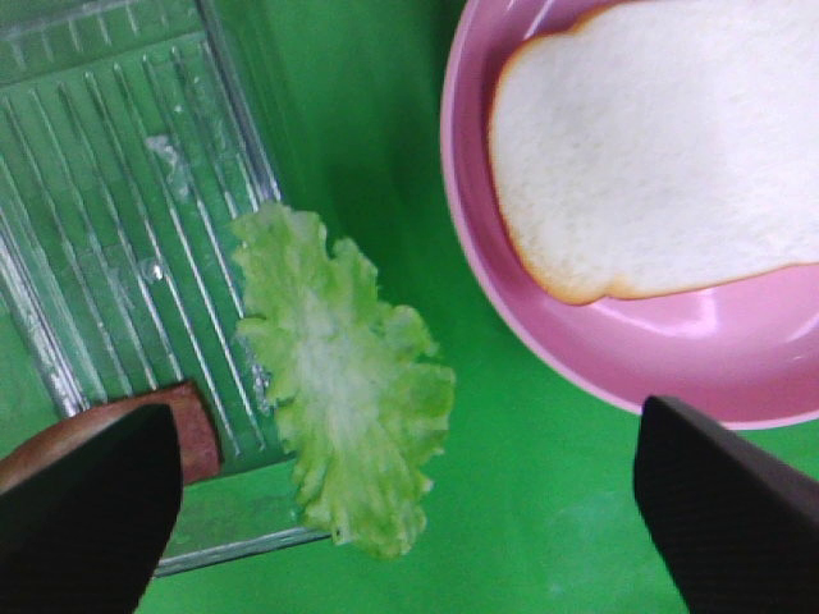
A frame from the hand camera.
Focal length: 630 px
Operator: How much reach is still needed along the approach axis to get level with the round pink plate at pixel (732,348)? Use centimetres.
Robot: approximately 11.6 cm
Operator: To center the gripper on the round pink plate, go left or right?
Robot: right
